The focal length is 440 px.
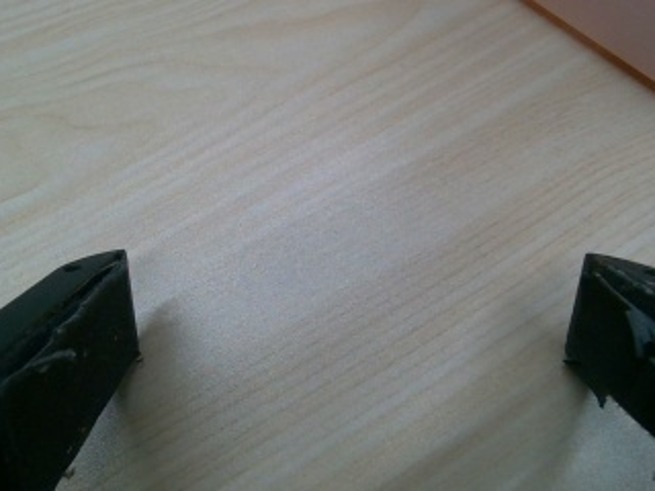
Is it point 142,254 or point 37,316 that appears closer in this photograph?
point 37,316

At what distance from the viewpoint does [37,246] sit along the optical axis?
10.4 cm

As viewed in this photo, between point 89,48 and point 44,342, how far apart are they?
4.28 inches

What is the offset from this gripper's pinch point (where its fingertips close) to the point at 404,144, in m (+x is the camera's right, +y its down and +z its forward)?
(0.015, -0.034, 0.008)

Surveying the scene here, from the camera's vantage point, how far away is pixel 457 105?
127 millimetres

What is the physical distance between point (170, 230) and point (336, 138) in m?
0.050

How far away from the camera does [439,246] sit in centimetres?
10.8

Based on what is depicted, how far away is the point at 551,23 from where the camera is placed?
0.470ft

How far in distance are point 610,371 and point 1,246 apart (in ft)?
0.434

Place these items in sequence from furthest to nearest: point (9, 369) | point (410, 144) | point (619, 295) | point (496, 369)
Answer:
point (410, 144) → point (496, 369) → point (619, 295) → point (9, 369)

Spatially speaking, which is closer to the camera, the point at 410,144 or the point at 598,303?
the point at 598,303

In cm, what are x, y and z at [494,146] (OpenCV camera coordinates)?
(4.5, -2.7, 12.1)

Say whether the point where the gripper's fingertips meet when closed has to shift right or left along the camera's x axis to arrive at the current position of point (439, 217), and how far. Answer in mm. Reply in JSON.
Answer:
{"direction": "right", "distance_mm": 22}

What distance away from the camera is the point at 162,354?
9.4 cm

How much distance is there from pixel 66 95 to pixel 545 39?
146mm

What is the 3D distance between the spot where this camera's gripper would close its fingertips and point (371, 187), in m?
0.022

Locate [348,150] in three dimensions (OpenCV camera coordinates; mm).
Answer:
(6, -26, 119)

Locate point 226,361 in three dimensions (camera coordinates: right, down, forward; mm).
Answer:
(-22, 25, 94)

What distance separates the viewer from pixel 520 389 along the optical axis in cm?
9.4

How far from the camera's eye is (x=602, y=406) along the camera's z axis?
92 millimetres

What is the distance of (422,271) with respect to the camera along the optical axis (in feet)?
0.343

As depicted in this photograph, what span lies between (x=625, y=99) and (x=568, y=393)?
89mm

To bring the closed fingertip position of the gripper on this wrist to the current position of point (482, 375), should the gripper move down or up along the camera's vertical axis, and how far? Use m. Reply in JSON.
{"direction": "down", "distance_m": 0.021}

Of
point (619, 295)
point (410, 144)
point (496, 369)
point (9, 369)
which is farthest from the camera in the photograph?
point (410, 144)

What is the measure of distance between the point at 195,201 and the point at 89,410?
56mm

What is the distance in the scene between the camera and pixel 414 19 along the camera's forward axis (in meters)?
0.142

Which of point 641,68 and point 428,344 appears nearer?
point 428,344
